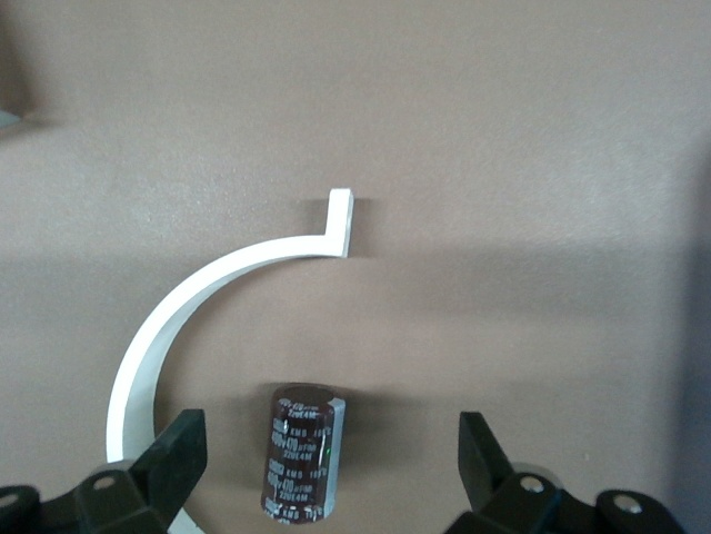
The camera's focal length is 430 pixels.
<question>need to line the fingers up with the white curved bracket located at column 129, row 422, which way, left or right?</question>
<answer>Left for the white curved bracket located at column 129, row 422.</answer>
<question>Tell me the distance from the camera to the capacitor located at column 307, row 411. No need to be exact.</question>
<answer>I'd say 6 in.</answer>
